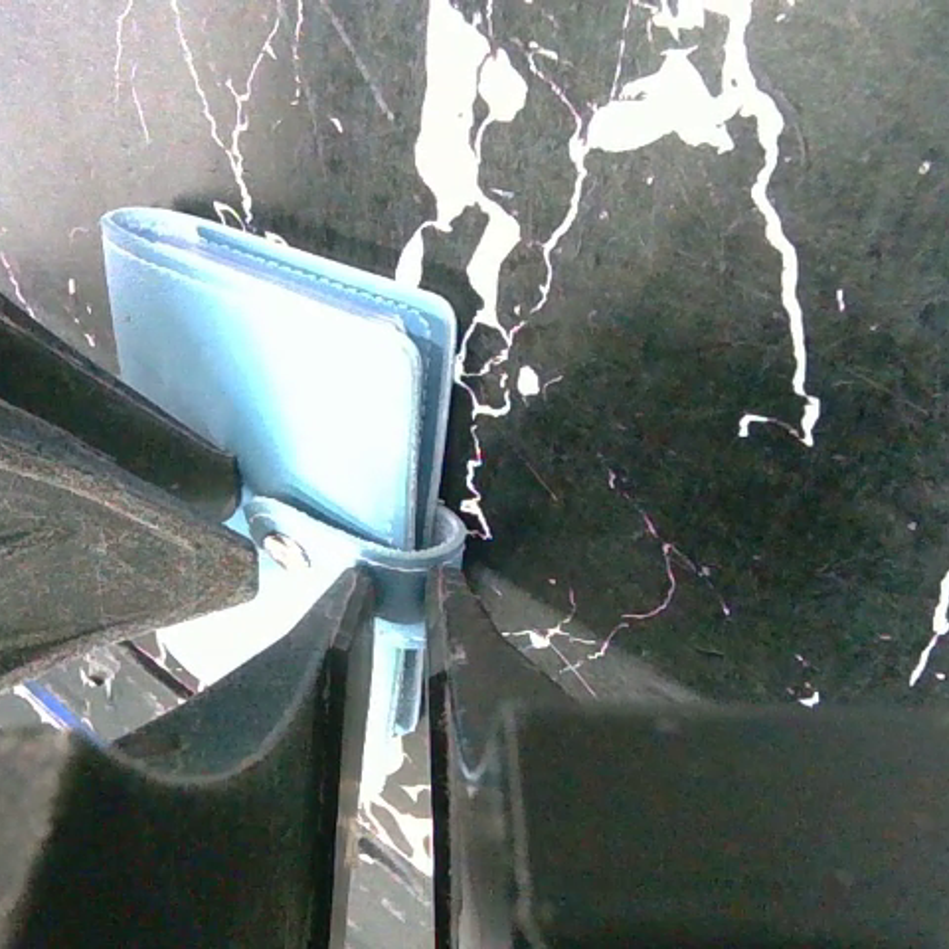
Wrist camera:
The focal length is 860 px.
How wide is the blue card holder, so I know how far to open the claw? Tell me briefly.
0.040 metres, roughly.
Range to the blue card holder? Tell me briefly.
0.139 metres.
